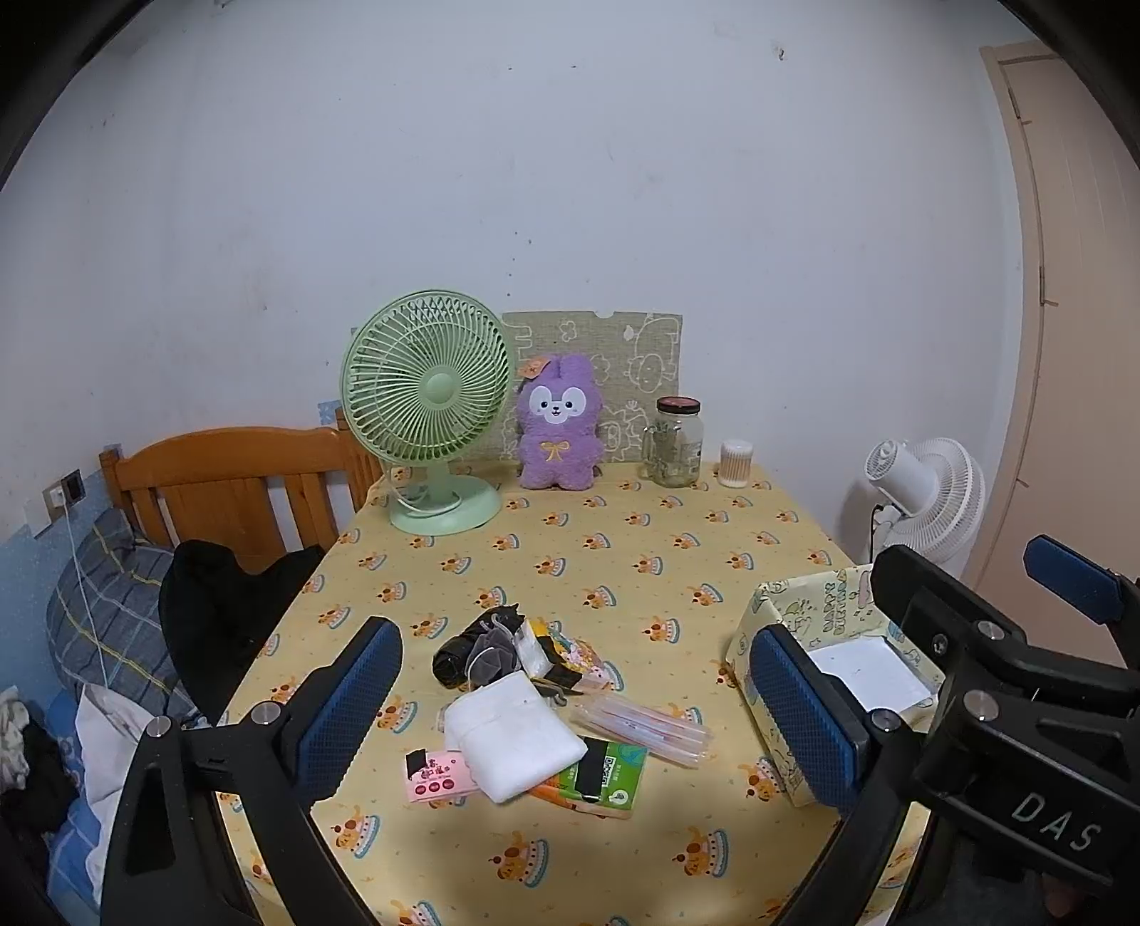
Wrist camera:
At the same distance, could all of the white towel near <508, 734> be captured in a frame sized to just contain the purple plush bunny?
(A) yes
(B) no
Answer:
A
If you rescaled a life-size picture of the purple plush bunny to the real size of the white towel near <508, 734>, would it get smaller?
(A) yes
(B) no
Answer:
A
